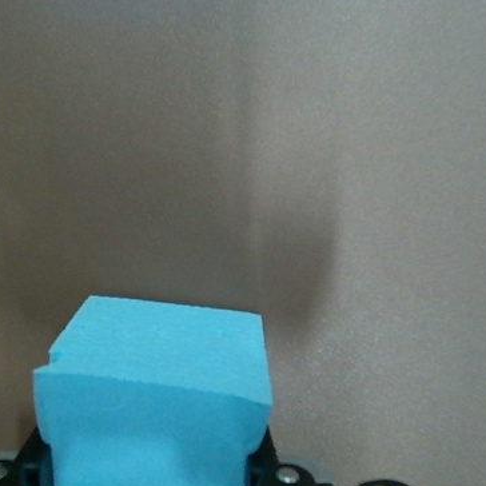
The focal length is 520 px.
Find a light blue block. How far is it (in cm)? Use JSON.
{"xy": [152, 391], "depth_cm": 12.2}
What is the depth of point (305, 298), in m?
0.175
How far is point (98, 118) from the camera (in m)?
0.172
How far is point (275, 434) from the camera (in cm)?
18.5
